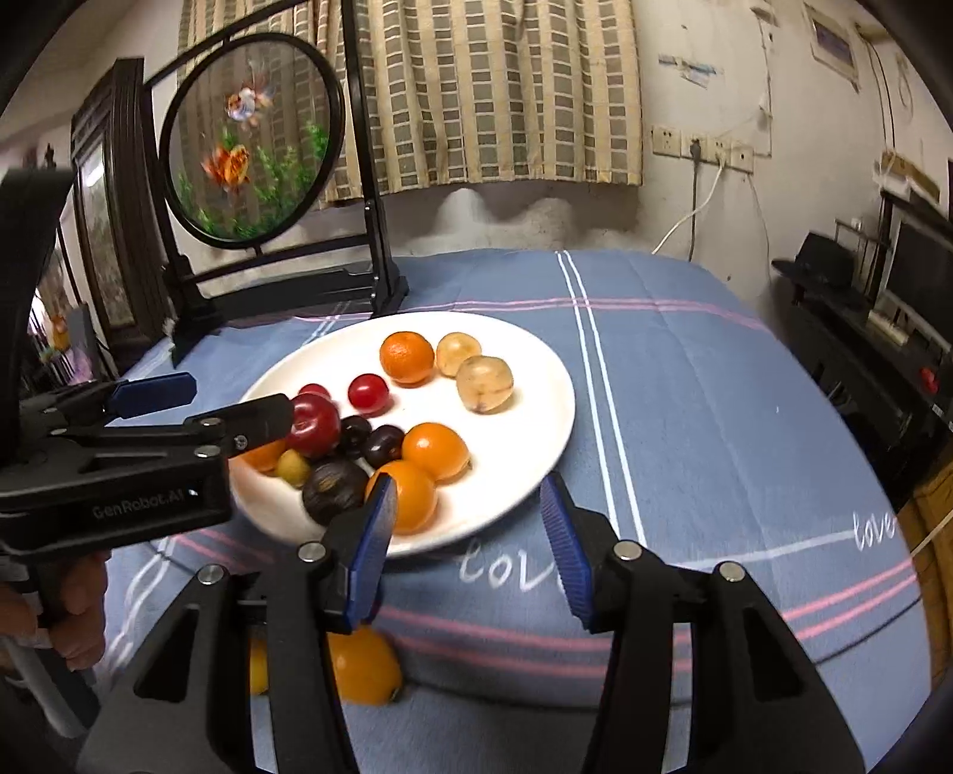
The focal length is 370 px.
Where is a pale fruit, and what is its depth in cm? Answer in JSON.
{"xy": [486, 384], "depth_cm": 25.5}
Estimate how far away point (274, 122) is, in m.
0.294
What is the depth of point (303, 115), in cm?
29.2
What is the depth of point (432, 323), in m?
0.341
